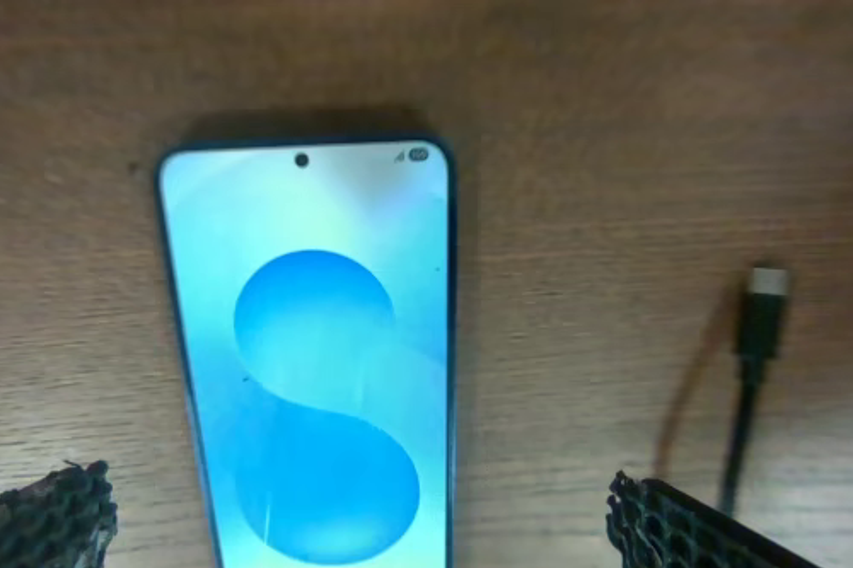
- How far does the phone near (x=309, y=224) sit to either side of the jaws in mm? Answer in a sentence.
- The lateral move that lines the hand up with the phone is 15 millimeters left.
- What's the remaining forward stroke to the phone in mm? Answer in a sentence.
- Looking down the gripper's axis, the fingertips are behind the phone by 63 millimeters.
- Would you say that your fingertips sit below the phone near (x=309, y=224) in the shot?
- Yes.
